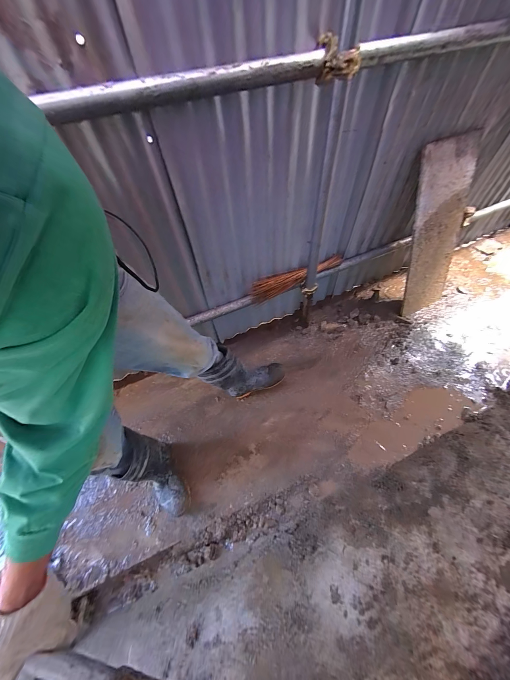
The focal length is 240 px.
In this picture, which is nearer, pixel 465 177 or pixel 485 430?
pixel 485 430

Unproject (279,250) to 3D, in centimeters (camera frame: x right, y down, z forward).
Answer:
(11.1, -40.6, 109.0)

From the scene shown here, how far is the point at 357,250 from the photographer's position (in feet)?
4.13

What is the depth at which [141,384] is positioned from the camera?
1245 mm

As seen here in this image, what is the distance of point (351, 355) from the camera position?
1277 millimetres

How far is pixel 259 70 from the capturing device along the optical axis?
0.58m

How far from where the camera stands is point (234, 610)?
708 millimetres

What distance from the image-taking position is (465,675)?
0.57 meters

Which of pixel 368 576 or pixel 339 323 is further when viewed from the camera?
pixel 339 323

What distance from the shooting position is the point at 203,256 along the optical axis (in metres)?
0.95

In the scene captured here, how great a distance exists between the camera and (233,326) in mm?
1334

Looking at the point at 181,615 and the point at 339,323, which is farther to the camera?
the point at 339,323

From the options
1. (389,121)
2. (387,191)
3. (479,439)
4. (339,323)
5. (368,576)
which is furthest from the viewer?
(339,323)

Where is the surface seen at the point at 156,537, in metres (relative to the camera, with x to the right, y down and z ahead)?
(-0.366, 0.734, 0.895)

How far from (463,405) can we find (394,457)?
441mm

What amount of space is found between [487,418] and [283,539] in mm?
983

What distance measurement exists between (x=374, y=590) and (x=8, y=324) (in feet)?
3.29

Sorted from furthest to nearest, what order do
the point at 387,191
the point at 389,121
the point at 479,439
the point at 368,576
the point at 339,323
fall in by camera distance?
the point at 339,323 > the point at 387,191 > the point at 479,439 > the point at 389,121 > the point at 368,576

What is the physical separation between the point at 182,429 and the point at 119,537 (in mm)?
423

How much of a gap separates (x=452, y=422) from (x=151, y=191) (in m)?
1.49

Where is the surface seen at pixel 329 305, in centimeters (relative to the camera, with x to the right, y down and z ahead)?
(45.5, -21.1, 147.8)

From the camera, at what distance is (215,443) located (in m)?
1.07

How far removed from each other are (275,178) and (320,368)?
2.815 feet
